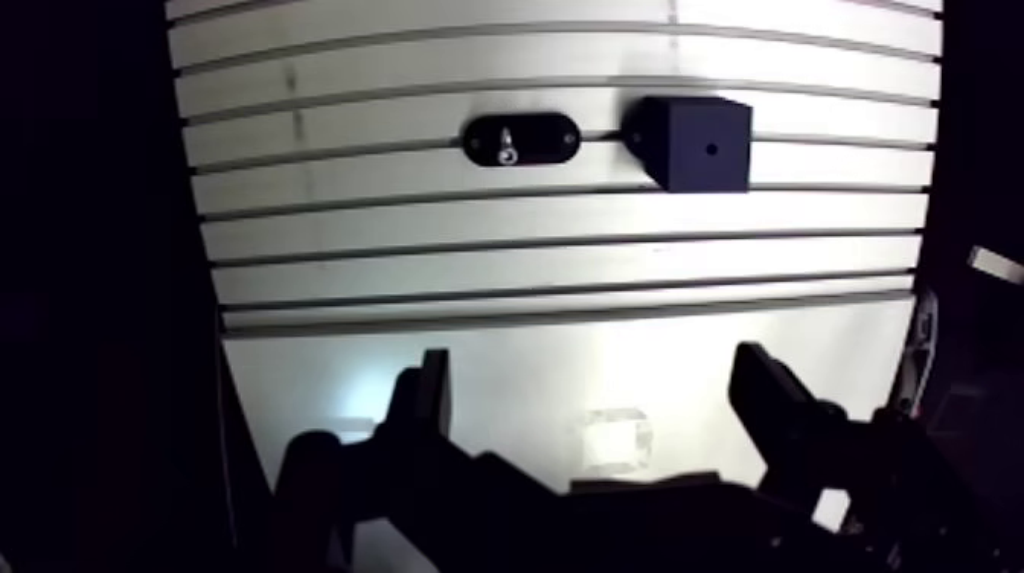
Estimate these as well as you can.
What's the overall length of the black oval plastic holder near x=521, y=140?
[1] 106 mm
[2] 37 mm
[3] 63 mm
[1]
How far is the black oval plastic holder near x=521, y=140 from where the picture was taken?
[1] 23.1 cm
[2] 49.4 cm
[2]
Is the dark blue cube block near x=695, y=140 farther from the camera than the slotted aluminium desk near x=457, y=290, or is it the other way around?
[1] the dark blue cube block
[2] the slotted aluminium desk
[2]
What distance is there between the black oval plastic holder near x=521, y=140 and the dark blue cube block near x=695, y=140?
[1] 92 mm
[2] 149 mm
[2]
